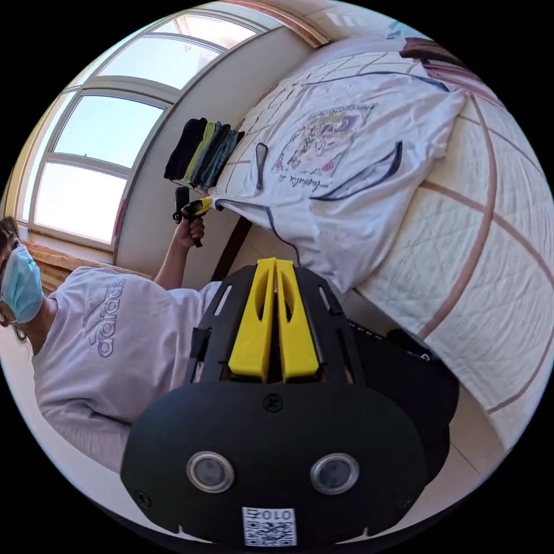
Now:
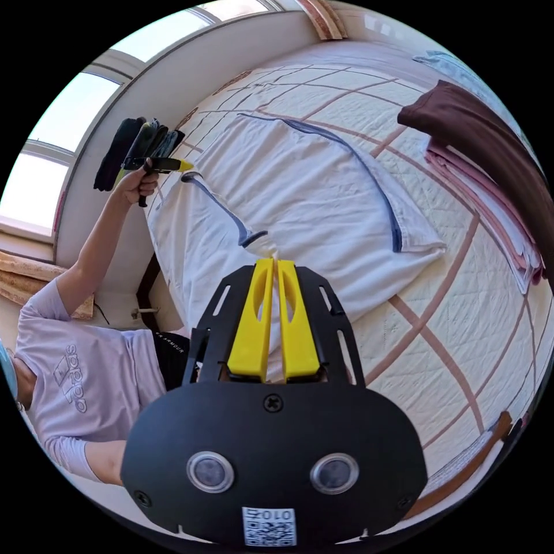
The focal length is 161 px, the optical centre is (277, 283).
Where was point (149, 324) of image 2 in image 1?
hidden
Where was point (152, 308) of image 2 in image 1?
hidden
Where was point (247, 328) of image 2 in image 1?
moved
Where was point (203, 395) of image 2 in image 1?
on the gripper
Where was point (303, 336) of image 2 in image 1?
moved
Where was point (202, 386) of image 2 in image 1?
on the gripper
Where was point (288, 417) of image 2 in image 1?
on the gripper
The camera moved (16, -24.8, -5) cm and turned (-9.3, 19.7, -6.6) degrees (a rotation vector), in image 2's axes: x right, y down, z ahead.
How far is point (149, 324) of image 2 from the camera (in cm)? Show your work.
In image 1: hidden, so can't triangulate
Depth by eye: about 130.1 cm
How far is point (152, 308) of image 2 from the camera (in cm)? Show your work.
In image 1: hidden, so can't triangulate
Depth by eye: about 139.8 cm
